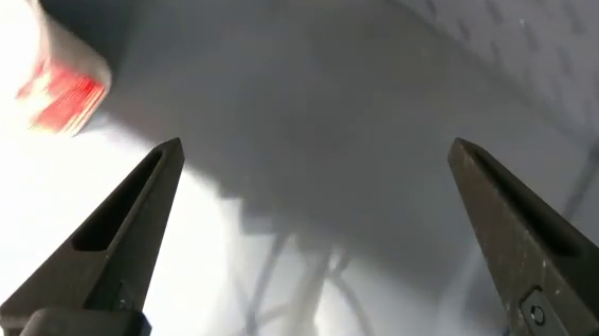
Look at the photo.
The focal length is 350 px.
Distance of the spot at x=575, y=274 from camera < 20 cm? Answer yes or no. yes
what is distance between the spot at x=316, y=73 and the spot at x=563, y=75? 14.2 cm
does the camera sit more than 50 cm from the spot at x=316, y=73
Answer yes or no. no
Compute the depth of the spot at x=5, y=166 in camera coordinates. 18.4 cm
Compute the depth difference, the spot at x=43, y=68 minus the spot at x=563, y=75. -7.9 cm
